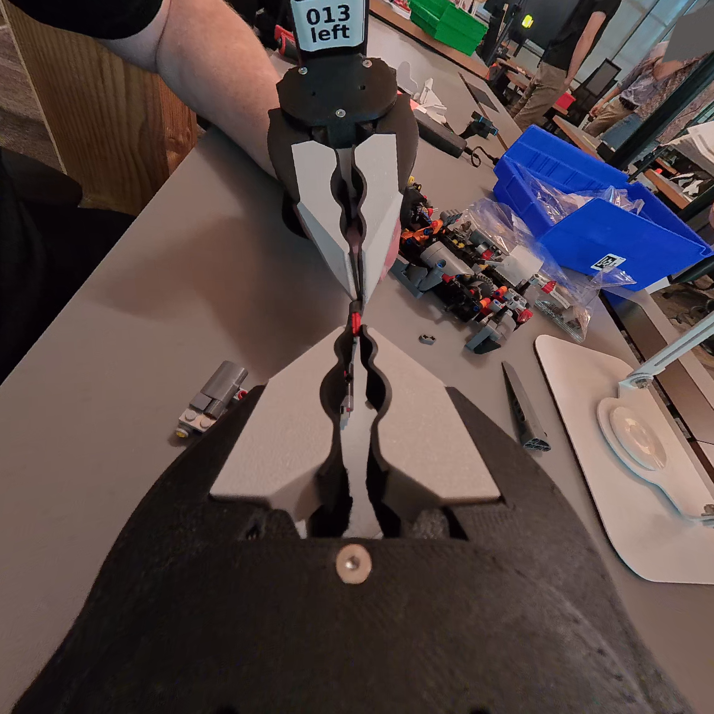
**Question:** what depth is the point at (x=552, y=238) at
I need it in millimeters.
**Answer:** Maybe 424 mm.

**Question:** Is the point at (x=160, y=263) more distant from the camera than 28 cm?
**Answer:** no

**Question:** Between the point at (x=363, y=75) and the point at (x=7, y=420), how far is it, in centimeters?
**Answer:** Looks like 26.4 cm.

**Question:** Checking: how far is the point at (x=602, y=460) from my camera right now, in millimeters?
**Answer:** Estimated at 266 mm.

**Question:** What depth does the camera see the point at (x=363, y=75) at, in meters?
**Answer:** Approximately 0.182 m.

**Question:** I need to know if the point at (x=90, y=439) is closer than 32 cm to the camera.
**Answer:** yes

